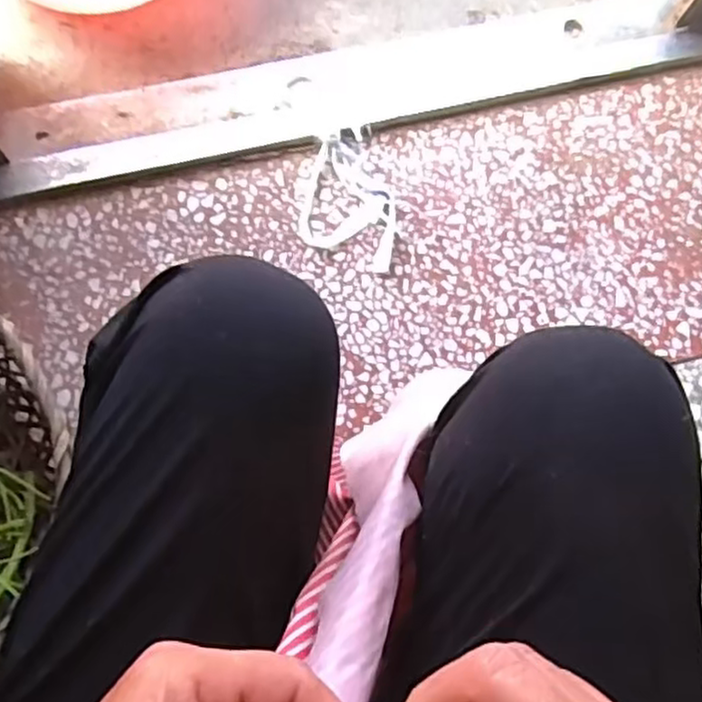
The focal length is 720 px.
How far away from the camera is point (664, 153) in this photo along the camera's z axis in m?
0.852

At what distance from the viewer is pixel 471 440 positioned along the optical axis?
34.9 cm

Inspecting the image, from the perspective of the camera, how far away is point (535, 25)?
2.963ft

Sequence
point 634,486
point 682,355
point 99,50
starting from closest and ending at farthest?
point 634,486
point 682,355
point 99,50

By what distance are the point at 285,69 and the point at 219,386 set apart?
2.175ft

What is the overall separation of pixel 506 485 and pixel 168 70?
736 mm

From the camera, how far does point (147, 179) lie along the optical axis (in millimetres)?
824

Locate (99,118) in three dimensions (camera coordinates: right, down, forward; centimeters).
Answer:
(-29.8, -27.4, 84.7)

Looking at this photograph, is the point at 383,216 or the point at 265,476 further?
the point at 383,216

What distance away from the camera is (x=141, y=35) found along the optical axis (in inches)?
34.82

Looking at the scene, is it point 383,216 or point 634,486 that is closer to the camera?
point 634,486

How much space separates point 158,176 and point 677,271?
1.980ft

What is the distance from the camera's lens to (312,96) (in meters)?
0.858

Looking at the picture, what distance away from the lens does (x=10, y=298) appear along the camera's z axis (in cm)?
77.8

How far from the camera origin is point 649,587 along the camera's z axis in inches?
12.07

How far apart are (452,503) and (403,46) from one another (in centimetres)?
69.8

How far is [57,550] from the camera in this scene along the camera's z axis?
1.050 ft

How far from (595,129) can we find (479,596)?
2.241 feet

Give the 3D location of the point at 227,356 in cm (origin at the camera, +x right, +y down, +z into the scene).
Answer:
(-5.5, 0.3, 31.9)

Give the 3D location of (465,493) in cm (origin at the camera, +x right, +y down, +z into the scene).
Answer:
(5.5, 6.9, 34.7)

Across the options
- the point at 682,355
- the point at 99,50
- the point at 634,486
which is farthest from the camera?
the point at 99,50

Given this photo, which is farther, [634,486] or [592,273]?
[592,273]

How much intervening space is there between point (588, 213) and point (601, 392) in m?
0.564
